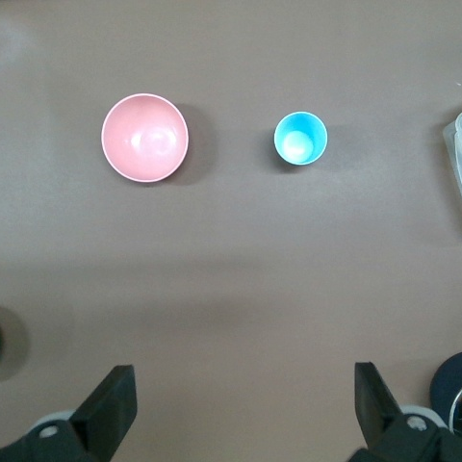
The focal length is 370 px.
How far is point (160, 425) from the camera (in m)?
0.657
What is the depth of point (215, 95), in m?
0.617
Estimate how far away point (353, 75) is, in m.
0.612
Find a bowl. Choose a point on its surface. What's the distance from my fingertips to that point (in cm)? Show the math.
Where the fingertips would meet: at (246, 368), depth ≈ 16.4 cm
Bowl: at (145, 137), depth ≈ 60.9 cm
Forward = object depth - fingertip depth = 60.9 - 16.4 = 44.5 cm
Right of the fingertips ≈ -19.4 cm
Down from the fingertips ≈ -21.6 cm
Straight-line distance = √(forward² + right² + down²) = √(44.5² + (-19.4)² + (-21.6)²) = 53.1 cm
